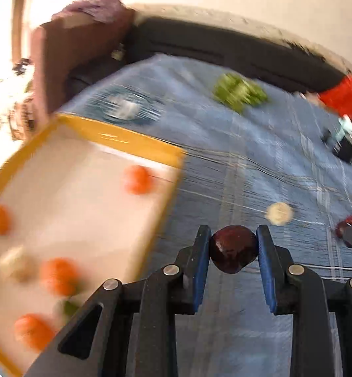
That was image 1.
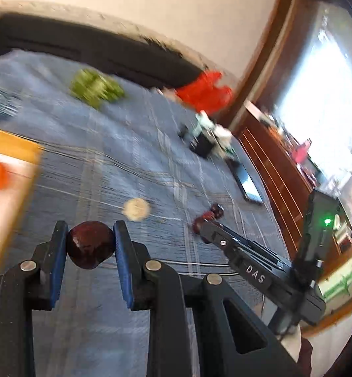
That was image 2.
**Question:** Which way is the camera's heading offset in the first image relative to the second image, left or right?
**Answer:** left

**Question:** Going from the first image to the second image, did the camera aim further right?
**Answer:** yes

